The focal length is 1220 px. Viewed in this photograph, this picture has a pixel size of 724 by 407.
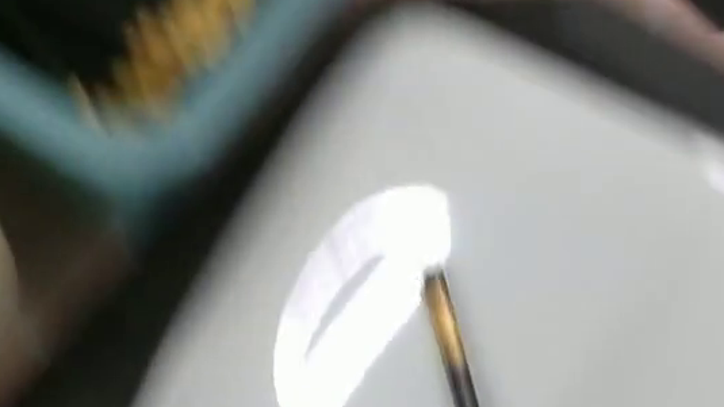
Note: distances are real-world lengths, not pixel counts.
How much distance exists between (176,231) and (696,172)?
19.7cm

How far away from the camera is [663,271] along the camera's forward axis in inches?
17.81

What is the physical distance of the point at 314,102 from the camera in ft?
1.525

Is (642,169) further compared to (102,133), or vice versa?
(642,169)

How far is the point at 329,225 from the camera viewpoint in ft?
1.441

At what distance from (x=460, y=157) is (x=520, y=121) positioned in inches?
1.16

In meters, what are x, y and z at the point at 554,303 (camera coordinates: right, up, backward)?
(0.067, -0.036, -0.439)

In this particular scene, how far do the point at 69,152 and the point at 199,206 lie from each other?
0.314 ft

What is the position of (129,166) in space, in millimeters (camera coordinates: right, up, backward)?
(-66, 11, -345)

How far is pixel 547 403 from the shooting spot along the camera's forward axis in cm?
41.7

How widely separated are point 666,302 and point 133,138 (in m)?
0.206

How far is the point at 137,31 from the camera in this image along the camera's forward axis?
0.464m

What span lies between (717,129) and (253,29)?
0.200 meters

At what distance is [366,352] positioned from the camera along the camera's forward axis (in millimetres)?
416

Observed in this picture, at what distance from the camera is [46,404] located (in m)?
0.390

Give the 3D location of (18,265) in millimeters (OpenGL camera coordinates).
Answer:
(-120, -22, -417)

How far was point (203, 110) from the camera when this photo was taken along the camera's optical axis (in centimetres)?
35.5

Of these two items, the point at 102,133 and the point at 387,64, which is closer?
the point at 102,133

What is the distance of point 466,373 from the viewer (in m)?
0.416

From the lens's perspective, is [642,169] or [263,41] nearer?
[263,41]

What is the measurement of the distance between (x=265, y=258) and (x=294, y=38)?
8.4cm
